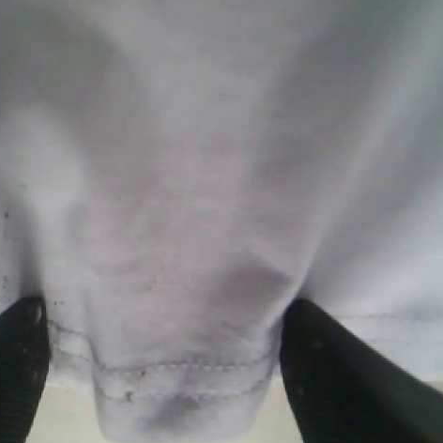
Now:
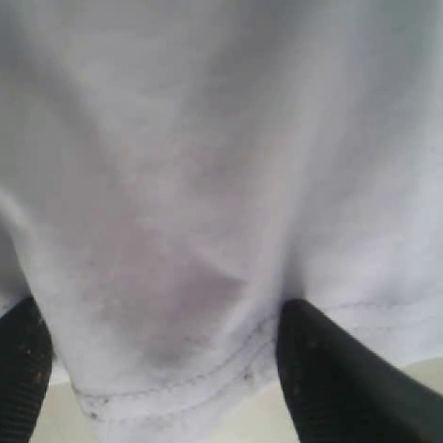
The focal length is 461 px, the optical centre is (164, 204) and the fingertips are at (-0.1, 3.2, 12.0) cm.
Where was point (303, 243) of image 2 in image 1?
[342, 250]
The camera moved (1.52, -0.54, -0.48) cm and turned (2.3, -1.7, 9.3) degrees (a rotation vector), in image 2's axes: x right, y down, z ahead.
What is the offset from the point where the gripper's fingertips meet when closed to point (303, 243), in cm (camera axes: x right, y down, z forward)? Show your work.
Same point in image 1: (342, 250)
Lens distortion: small
Without the rotation = (342, 250) rotated by (-2.3, 1.7, -9.3) degrees = (365, 238)
Parallax in x = 365 − 303 = 62 px
Pixels from centre = 365 − 164 = 201 px
Depth = (focal length × move right − pixels from centre × move ahead) ÷ parallax = (461 × 1.52 − 201 × (-0.48)) ÷ 62 = (700.72 − (-96.48)) ÷ 62 = 797.2 ÷ 62 = 12.9 cm
Right of the camera = (x − centre x) × depth ÷ focal length = (303 − 164) × 12.9 ÷ 461 = 3.9 cm
Down from the camera = (y − centre y) × depth ÷ focal length = (243 − 204) × 12.9 ÷ 461 = 1.1 cm
From the fingertips = (right, down, depth) − fingertips = (3.9, 1.1, 12.9) − (-0.1, 3.2, 12.0) = (4.0, -2.1, 0.9) cm
Is that point where the fingertips would close? no
